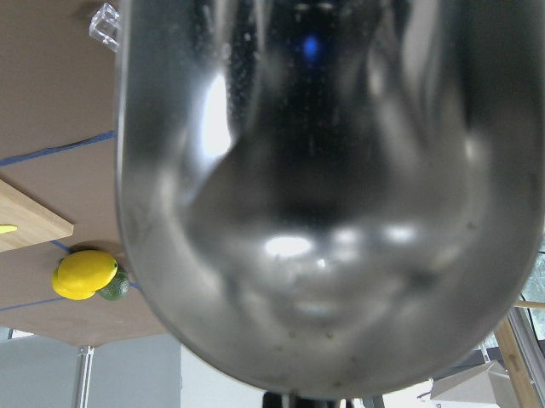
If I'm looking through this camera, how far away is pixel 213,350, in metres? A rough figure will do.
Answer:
That's 0.14 m.
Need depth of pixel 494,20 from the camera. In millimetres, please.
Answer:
Maybe 143 mm.
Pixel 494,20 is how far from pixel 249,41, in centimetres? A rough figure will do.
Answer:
About 9 cm.
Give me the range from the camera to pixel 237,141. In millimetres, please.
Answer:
The camera is 145 mm from pixel 237,141.
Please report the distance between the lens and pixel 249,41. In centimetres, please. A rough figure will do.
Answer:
Its depth is about 14 cm.
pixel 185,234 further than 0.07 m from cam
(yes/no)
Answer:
yes
